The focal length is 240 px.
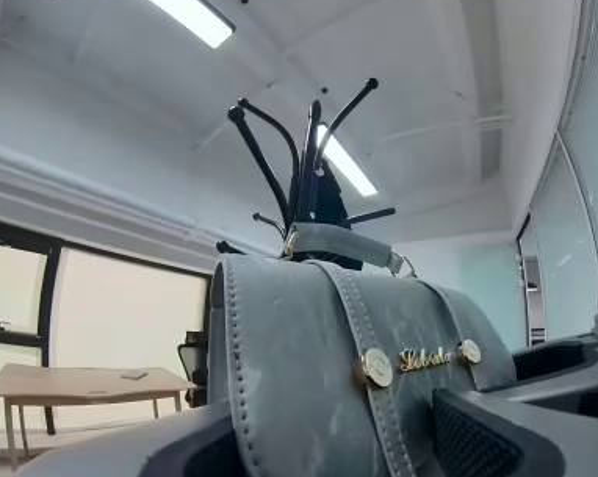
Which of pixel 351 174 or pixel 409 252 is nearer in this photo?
pixel 351 174

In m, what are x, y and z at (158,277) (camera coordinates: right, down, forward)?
(-1.505, 0.369, 2.443)

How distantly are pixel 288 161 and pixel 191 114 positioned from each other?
1163mm

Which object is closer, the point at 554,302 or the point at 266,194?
the point at 554,302

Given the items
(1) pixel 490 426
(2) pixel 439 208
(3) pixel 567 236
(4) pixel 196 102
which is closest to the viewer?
(1) pixel 490 426

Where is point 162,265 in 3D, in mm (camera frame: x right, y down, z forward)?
(-1485, 245, 2497)

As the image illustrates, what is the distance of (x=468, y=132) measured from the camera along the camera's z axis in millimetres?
2082

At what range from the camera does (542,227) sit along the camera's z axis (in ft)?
4.18

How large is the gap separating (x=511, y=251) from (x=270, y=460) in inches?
125.08

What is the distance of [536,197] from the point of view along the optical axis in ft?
4.49

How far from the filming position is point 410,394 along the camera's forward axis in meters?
0.08

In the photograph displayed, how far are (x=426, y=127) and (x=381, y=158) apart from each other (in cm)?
67.5

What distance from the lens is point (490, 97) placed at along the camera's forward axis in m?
1.69

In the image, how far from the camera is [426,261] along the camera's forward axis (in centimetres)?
280.5

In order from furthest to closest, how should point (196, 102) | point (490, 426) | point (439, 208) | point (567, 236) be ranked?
point (439, 208), point (196, 102), point (567, 236), point (490, 426)

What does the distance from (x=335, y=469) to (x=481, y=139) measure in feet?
10.11

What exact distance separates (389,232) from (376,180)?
2.608ft

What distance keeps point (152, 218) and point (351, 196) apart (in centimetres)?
262.3

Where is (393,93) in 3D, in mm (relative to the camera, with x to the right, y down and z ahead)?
(831, -1447, 2036)

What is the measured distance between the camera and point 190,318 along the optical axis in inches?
100.56

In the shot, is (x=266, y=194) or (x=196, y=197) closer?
(x=196, y=197)

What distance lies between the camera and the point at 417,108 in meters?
2.11

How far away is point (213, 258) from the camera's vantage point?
106.33 inches
